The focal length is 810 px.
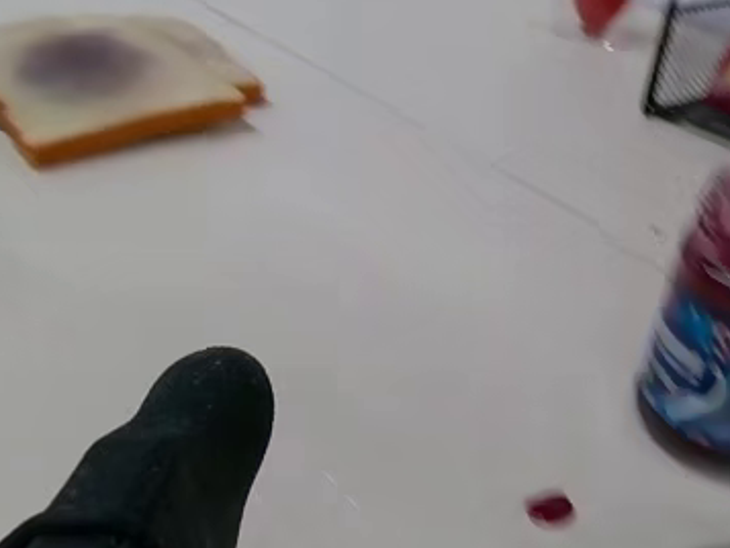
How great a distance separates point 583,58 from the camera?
1.965 ft

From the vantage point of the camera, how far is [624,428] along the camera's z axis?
0.256 m

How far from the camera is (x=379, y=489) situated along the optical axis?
0.750ft

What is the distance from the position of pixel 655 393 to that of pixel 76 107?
30.5 centimetres

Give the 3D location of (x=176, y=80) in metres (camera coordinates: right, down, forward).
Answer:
(-0.098, -0.102, 0.449)

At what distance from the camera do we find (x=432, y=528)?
0.217 m

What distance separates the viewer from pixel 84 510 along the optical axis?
6.7 cm

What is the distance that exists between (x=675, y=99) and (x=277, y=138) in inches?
10.95

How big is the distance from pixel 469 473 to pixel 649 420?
7.0 centimetres

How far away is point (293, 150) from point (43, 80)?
0.422 ft

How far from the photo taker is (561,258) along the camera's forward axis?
34.6 cm

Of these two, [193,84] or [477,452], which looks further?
[193,84]

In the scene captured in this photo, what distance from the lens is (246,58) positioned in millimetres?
538

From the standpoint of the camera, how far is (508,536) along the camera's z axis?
21.6 cm

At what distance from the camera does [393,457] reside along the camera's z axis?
239mm

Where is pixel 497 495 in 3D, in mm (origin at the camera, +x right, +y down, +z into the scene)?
(39, 65, 229)

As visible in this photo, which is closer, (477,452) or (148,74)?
(477,452)

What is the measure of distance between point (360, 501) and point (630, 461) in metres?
0.088

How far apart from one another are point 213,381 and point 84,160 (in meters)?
0.333

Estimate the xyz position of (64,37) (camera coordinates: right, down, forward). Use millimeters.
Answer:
(-167, -132, 482)
